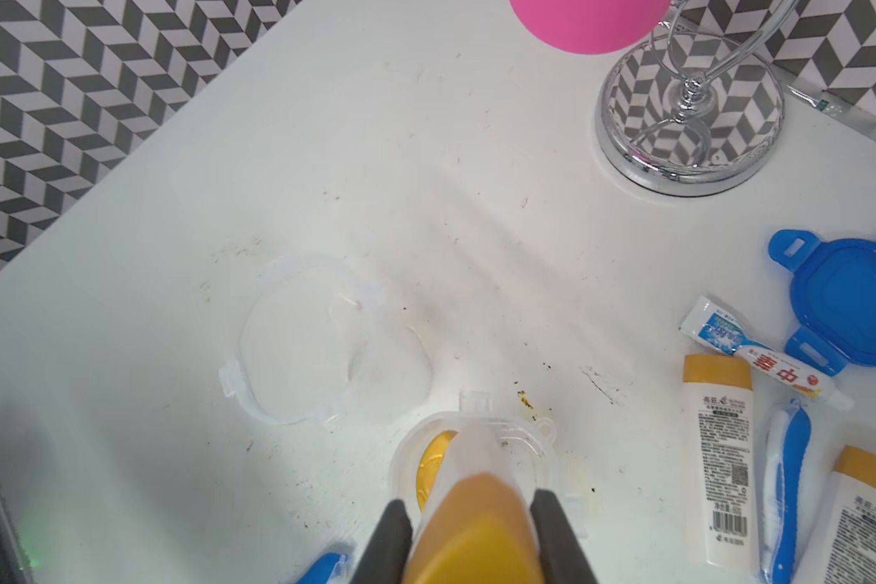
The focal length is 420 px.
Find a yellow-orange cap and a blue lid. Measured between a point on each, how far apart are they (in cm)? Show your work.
Yellow-orange cap: pixel (707, 368), depth: about 28.2 cm
Blue lid: pixel (863, 298), depth: about 29.3 cm
Difference in the image plane: about 12.4 cm
Depth difference = 29.3 - 28.2 = 1.1 cm
Distance = sqrt(difference in the image plane^2 + depth difference^2) = sqrt(12.4^2 + 1.1^2) = 12.4 cm
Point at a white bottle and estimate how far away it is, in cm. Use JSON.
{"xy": [871, 493], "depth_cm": 24.8}
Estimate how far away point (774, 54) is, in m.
0.356
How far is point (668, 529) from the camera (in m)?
0.275
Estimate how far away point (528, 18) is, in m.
0.202
